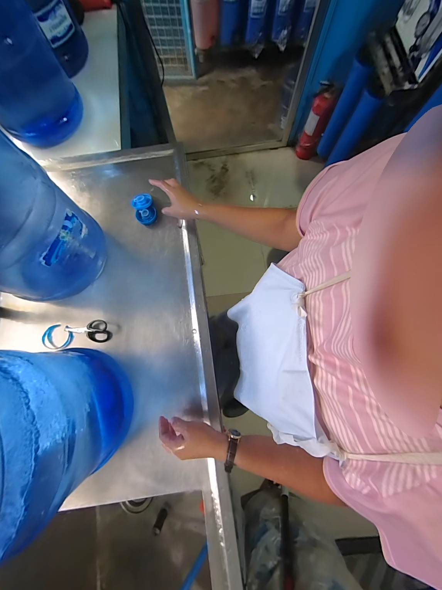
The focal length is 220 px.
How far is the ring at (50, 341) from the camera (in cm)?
53.0
